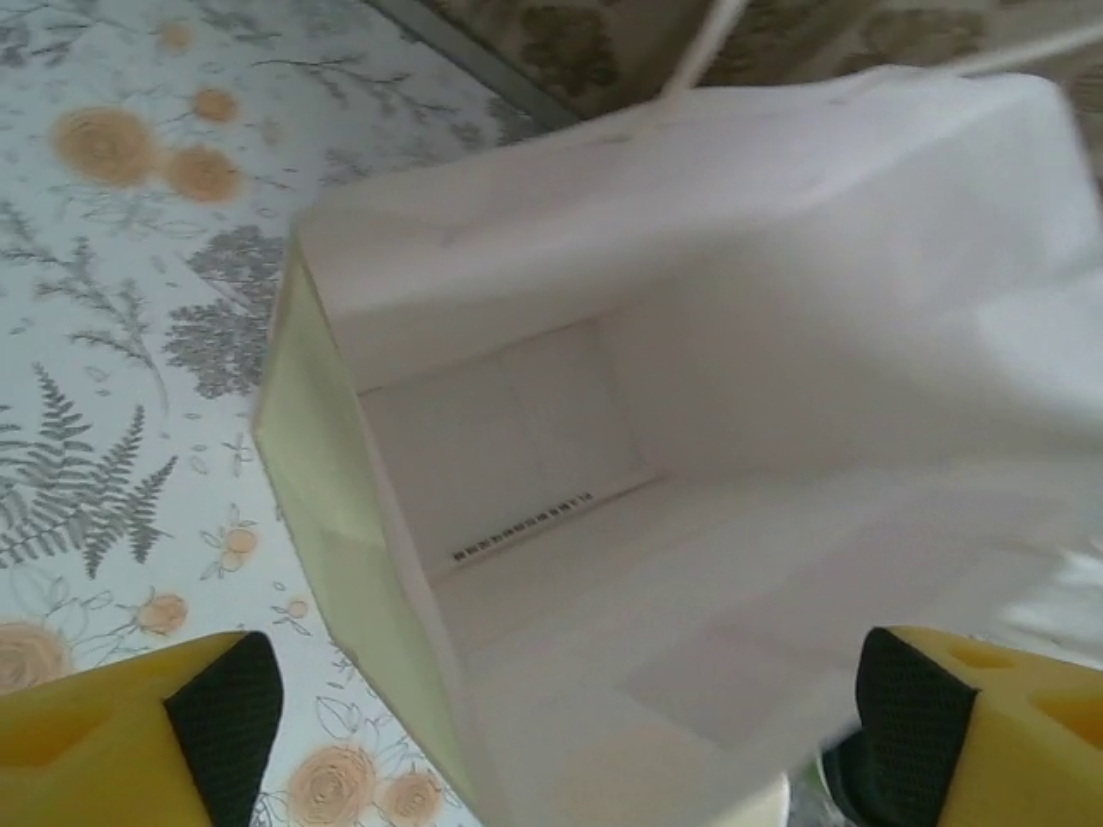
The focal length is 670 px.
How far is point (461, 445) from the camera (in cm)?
37.7
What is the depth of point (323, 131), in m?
0.365
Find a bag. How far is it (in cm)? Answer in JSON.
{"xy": [724, 433], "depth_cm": 35.8}
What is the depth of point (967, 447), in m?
0.227
